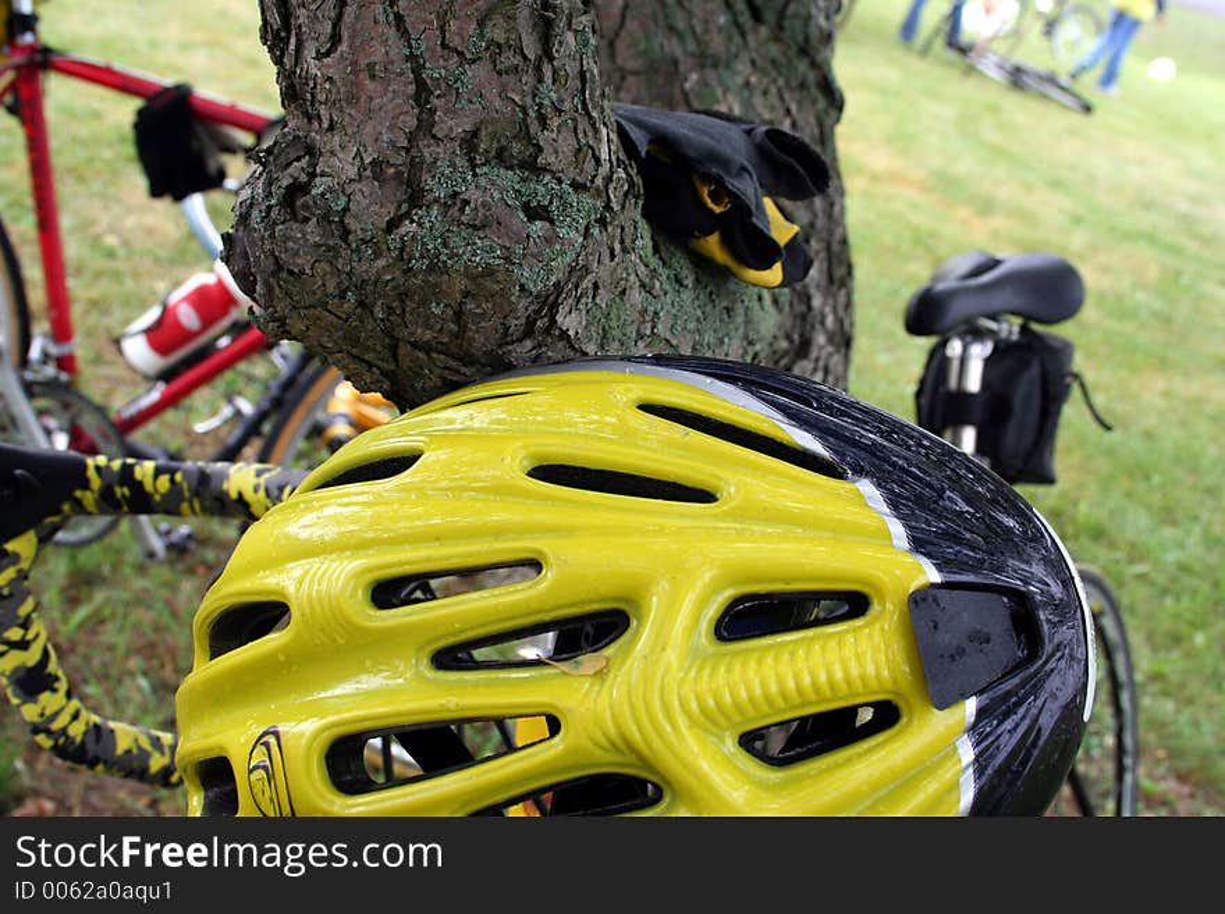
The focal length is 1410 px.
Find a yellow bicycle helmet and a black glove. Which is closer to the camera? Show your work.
Yellow bicycle helmet: at (643, 615), depth ≈ 42.3 cm
Black glove: at (724, 188), depth ≈ 48.9 cm
Compare the depths: 42.3 < 48.9
Closer: yellow bicycle helmet
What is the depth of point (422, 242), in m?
0.435
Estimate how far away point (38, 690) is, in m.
0.569
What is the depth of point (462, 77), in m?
0.427
